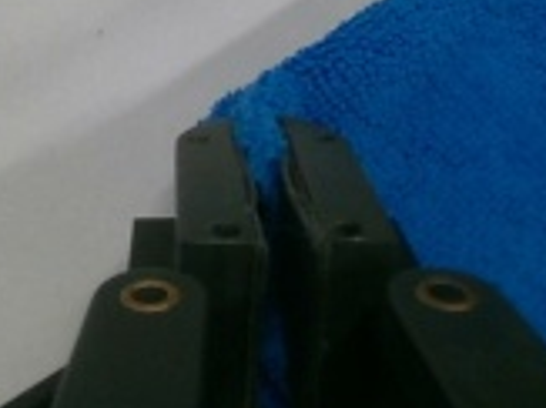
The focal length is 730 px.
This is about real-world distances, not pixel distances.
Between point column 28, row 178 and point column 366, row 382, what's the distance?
6.5 centimetres
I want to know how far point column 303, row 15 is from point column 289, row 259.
8.0 centimetres
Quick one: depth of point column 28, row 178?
11.5 centimetres
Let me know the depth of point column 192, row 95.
13.3 centimetres
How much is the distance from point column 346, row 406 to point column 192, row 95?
7.1 centimetres
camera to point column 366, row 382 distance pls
7.8 centimetres
